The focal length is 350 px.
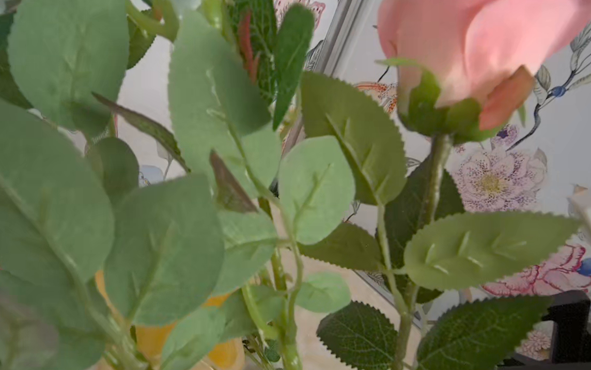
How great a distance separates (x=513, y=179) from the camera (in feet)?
1.975

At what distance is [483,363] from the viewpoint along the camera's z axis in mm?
139

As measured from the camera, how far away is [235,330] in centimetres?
11.7

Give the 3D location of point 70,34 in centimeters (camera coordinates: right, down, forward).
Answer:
(-5.9, -3.7, 8.6)

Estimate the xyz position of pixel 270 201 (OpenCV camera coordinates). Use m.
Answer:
(-0.008, 0.005, 0.111)

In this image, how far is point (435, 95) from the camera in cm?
14.2

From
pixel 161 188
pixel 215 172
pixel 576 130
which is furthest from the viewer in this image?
pixel 576 130

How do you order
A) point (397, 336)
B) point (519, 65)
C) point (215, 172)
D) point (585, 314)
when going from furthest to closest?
point (585, 314)
point (397, 336)
point (519, 65)
point (215, 172)

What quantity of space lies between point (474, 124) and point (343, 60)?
0.597 metres

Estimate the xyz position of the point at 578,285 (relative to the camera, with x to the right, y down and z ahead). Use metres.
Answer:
(0.389, 0.139, 0.580)

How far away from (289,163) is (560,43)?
0.098 m

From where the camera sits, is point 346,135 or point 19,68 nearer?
point 19,68

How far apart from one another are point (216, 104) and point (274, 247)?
0.045 m

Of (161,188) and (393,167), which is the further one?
(393,167)

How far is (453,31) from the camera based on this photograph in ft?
0.451

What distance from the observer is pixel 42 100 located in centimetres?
8.3

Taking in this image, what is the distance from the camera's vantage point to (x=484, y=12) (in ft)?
0.437

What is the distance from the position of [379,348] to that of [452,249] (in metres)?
0.062

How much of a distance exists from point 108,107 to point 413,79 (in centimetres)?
10.9

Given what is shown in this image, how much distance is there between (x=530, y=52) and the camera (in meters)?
0.137

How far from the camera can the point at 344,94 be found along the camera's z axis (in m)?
0.143

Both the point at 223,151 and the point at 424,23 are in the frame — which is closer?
the point at 223,151

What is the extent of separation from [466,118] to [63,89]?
131 mm
